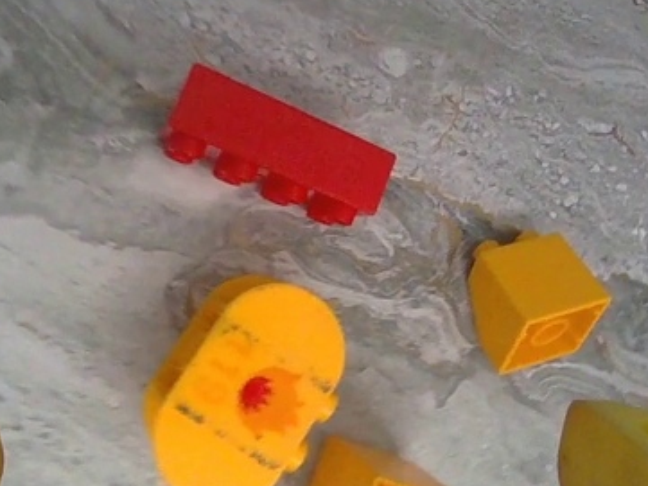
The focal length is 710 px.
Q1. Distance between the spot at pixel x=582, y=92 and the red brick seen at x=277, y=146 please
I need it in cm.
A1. 13.1 centimetres.

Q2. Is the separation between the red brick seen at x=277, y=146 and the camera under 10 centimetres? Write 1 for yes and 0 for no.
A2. 0

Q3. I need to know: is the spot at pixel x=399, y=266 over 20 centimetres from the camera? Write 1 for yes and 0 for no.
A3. 1

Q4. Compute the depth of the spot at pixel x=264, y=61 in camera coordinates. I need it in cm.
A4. 22.2 centimetres.

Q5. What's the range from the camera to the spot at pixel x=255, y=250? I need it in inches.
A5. 8.8 inches.

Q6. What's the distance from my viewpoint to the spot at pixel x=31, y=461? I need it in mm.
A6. 204 millimetres.

